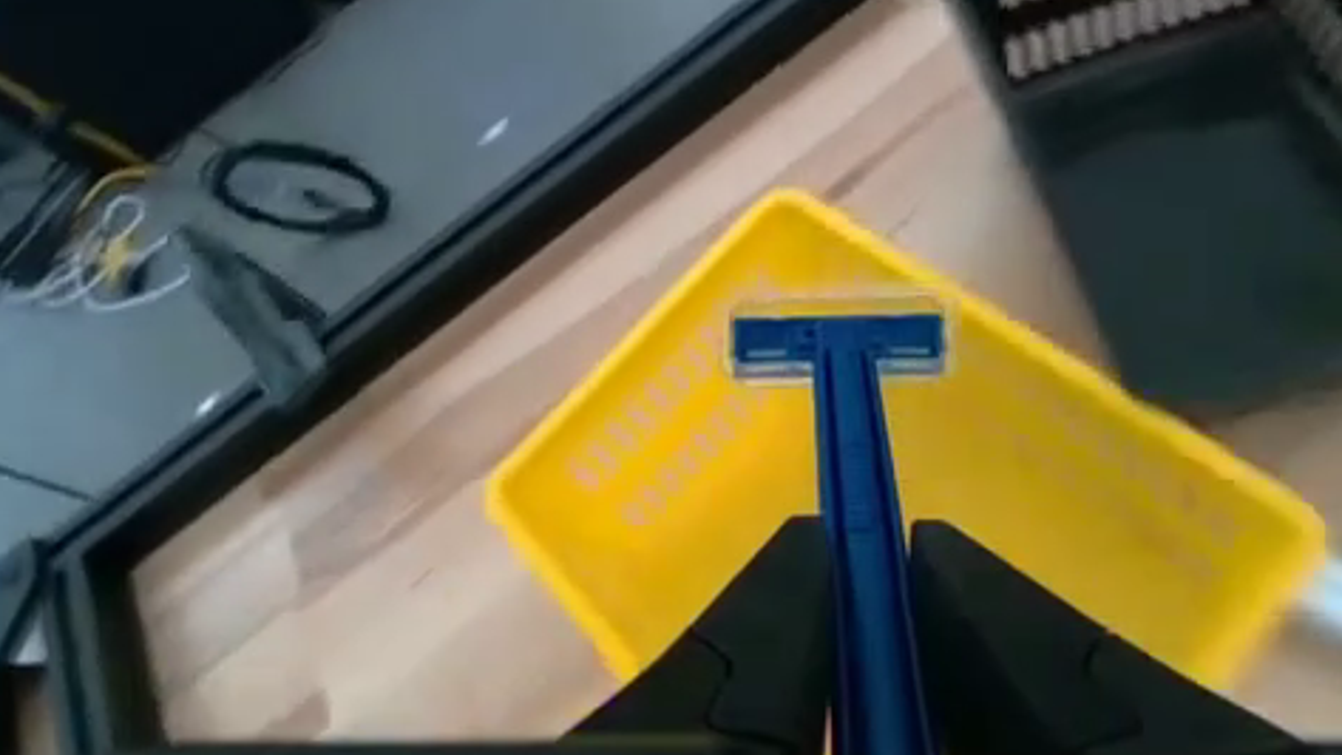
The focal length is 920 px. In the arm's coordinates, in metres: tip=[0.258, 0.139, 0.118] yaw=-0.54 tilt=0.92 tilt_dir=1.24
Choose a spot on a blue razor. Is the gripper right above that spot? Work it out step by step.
Blue razor: at (858, 532)
Where the gripper would land: (873, 569)
Offset right in the image ≈ 0.000 m
Offset up in the image ≈ 0.001 m
Image right, in the arm's axes = (cos(yaw), sin(yaw)) = (cos(-0.54), sin(-0.54)) = (0.858, -0.514)
Image up, in the arm's axes = (-sin(yaw), cos(yaw)) = (0.514, 0.858)
Move = offset right × image right + offset up × image up = 0.000 × (0.858, -0.514) + 0.001 × (0.514, 0.858) = (0.001, 0.001) m
Target = tip + move = (0.258, 0.139) + (0.001, 0.001) = (0.259, 0.140) m
Distance to move = √(0.001² + 0.001²) = 0.001 m
Lined up (within 0.02 m)? 0.001 < 0.02, so yes
